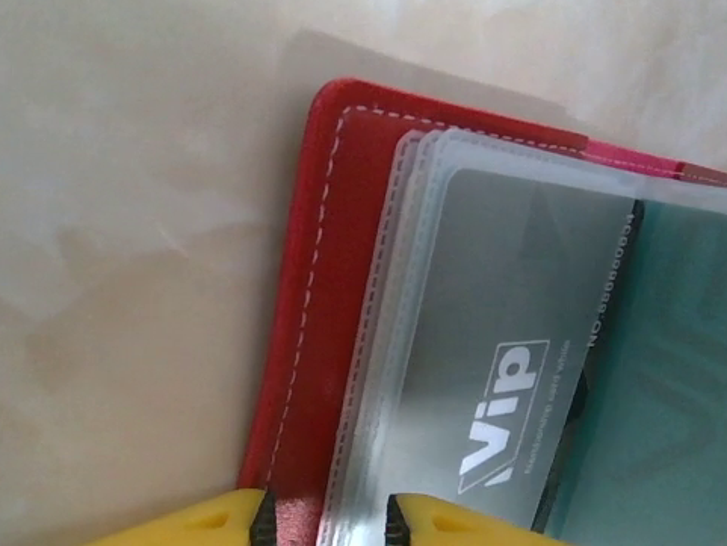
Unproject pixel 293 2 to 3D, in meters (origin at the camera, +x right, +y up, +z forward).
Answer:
(-0.009, 0.034, 0.076)

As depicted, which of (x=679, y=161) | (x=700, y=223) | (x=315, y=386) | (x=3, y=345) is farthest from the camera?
(x=679, y=161)

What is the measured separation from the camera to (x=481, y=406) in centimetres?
10.3

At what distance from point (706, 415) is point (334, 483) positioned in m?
0.064

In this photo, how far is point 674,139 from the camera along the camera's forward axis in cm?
14.3

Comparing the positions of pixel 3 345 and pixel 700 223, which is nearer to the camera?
pixel 3 345

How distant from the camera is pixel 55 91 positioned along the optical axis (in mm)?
61

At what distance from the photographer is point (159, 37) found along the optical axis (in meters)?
0.066

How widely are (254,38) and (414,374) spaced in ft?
0.170

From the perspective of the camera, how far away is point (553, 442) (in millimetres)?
122

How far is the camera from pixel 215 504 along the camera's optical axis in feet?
0.265

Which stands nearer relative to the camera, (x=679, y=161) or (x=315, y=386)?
(x=315, y=386)

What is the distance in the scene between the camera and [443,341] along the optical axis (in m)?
0.092

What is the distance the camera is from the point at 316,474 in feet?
0.293

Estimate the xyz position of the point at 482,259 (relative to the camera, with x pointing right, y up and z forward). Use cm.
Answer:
(1.8, 0.2, 9.2)

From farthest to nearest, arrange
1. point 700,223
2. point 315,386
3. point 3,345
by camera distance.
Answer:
point 700,223 → point 315,386 → point 3,345

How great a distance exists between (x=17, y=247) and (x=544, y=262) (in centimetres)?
7.9

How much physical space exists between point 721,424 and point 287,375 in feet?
0.239

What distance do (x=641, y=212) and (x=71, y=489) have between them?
109 millimetres

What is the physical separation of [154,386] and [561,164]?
7.1cm

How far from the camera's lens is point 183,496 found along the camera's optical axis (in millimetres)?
85

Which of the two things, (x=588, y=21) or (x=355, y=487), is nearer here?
(x=355, y=487)

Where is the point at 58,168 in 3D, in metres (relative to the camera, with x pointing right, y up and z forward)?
(-0.033, 0.011, 0.063)
